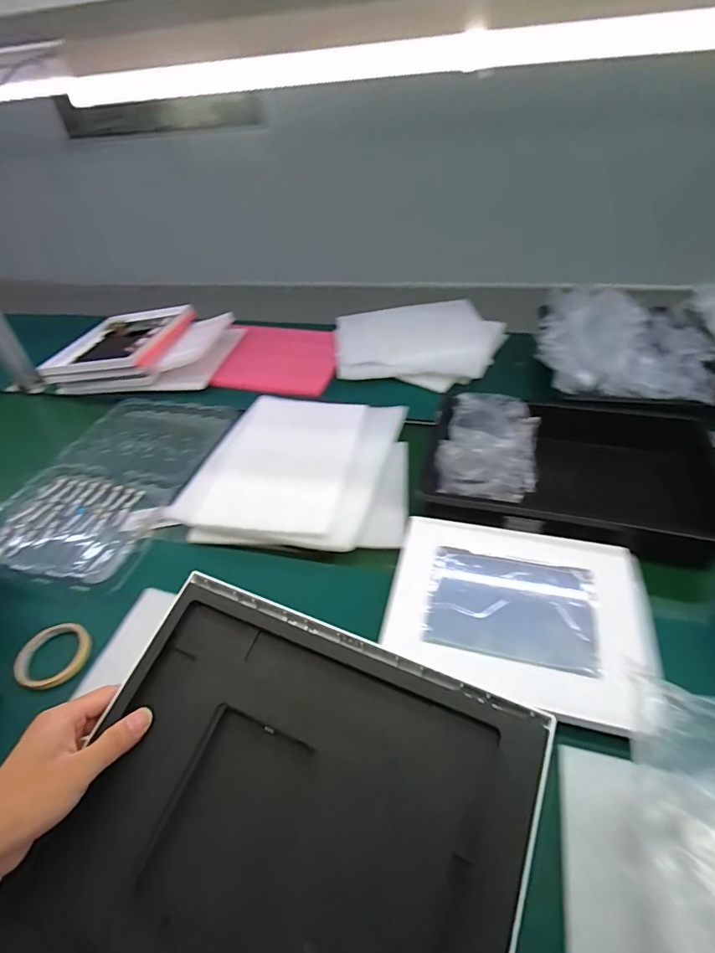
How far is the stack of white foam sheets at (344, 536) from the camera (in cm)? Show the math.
Endpoints: (188, 530), (405, 530)
Physical size ~ 39.0 cm
Apparent size = 405 - 188 = 217 px
Focal length ~ 470 px
Distance = focal length * physical size / apparent size = 470 * 39.0 / 217 = 84.5 cm
